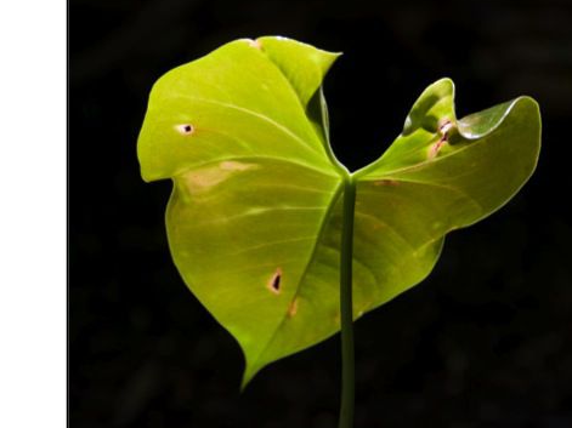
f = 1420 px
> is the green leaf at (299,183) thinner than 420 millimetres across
yep
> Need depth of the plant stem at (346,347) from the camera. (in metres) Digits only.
0.640
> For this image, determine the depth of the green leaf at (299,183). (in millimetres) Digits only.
710
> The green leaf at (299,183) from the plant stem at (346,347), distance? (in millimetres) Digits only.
106
